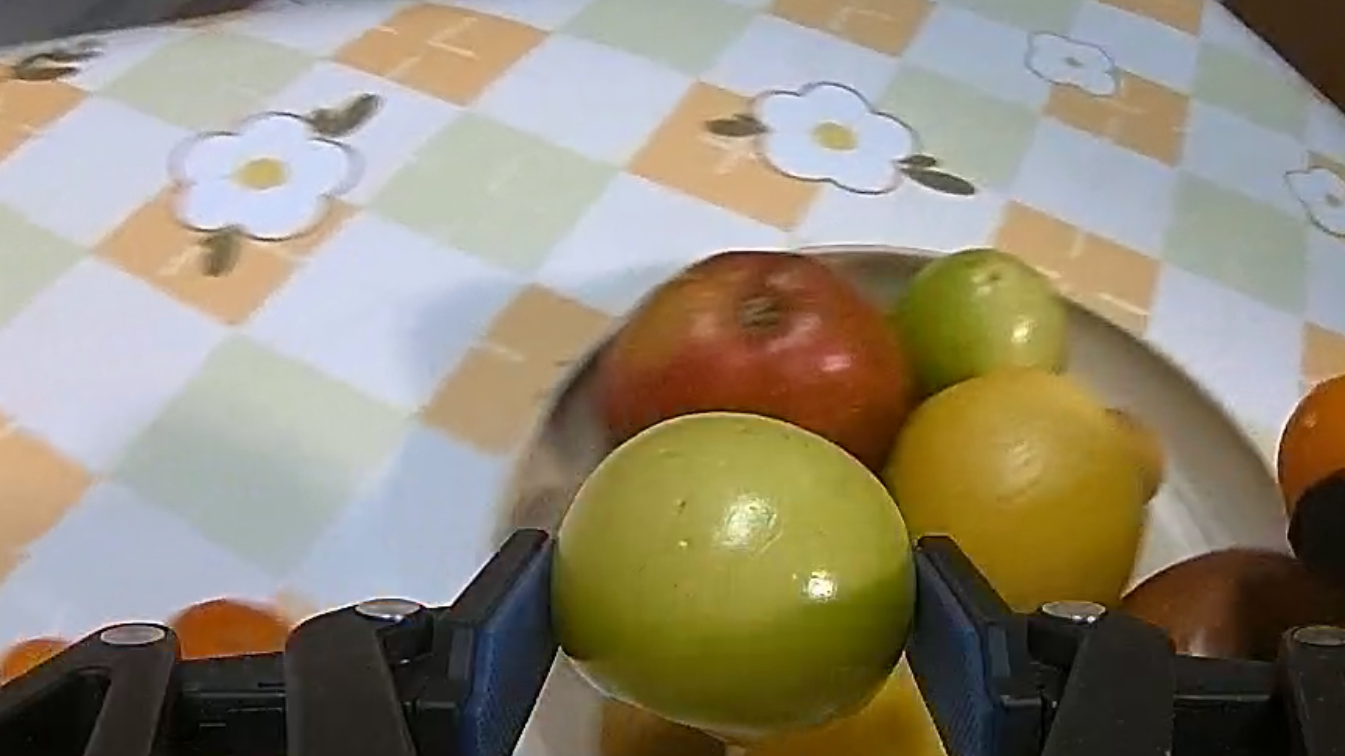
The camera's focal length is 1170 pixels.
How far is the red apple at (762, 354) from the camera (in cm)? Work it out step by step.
True size ≈ 6.2 cm
Edges: (614, 339), (907, 369)
Size in pixels = √((907 − 614)² + (369 − 339)²) = 295 px
Depth = focal length × true size ÷ size in pixels = 1170 × 6.2 ÷ 295 = 24.6 cm
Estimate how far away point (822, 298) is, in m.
0.24
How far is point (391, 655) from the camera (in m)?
0.10
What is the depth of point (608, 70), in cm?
38.7
